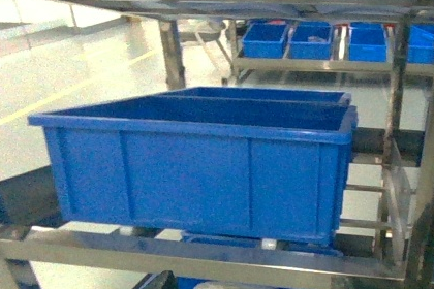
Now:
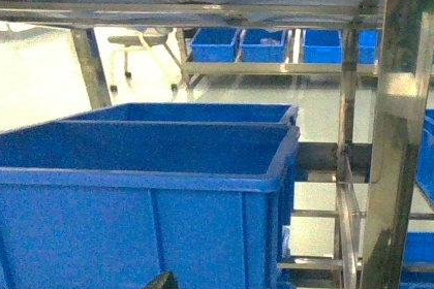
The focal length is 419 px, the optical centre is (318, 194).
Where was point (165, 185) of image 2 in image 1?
[261, 135]
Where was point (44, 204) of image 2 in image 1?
[165, 149]
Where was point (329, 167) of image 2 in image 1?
[376, 150]
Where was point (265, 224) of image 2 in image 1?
[335, 172]
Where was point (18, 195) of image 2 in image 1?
[145, 141]
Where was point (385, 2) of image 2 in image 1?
out of view
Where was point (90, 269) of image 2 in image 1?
[193, 204]
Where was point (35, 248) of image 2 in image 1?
[153, 184]
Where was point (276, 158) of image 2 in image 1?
[344, 122]
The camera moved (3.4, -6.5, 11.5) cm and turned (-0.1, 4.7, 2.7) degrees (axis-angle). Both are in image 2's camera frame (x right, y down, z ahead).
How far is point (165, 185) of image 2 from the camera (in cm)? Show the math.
In image 1: (261, 135)
Lens distortion: small
Corrected for the turn = (261, 135) rotated by (0.1, -4.7, -2.7) degrees = (223, 137)
Shift in x = 223 - 165 = 58 px
Pixels from centre = 223 - 318 = -95 px
Depth = (focal length · move right - pixels from centre · move ahead) / shift = (419 · 3.4 - (-95) · 11.5) / 58 = (1424.6 - (-1092.5)) / 58 = 2517.1 / 58 = 43.4 cm
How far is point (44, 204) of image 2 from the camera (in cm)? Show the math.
In image 1: (165, 149)
Lens distortion: small
Corrected for the turn = (165, 149) rotated by (0.1, -4.7, -2.7) degrees = (123, 155)
Shift in x = 123 - 44 = 79 px
Pixels from centre = 123 - 318 = -195 px
Depth = (focal length · move right - pixels from centre · move ahead) / shift = (419 · 3.4 - (-195) · 11.5) / 79 = (1424.6 - (-2242.5)) / 79 = 3667.1 / 79 = 46.4 cm
